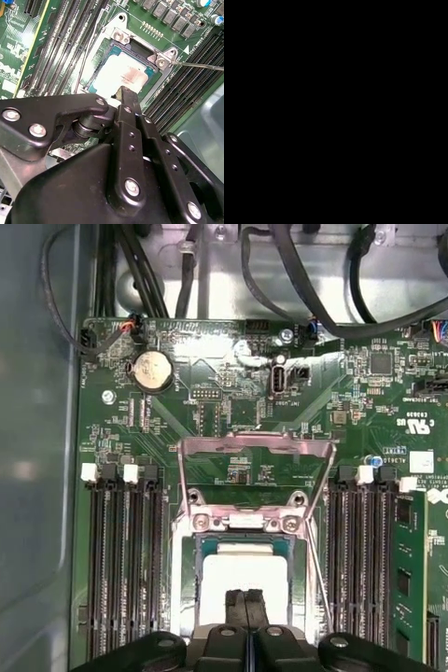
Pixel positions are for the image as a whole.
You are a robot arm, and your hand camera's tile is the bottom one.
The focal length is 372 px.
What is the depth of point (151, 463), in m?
0.20
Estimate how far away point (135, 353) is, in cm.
20.0
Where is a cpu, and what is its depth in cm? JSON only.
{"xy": [242, 571], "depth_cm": 18.7}
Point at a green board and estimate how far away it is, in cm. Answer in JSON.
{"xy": [232, 410], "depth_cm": 19.9}
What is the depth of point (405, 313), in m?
0.22
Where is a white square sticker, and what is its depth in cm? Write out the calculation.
Position in the image: (421, 462)
Edges: (409, 461), (433, 461)
Apparent size = 433 - 409 = 24 px
Real size ≈ 1.3 cm
Distance from the camera = focal length * real size / apparent size = 372 * 1.3 / 24 = 20.2 cm
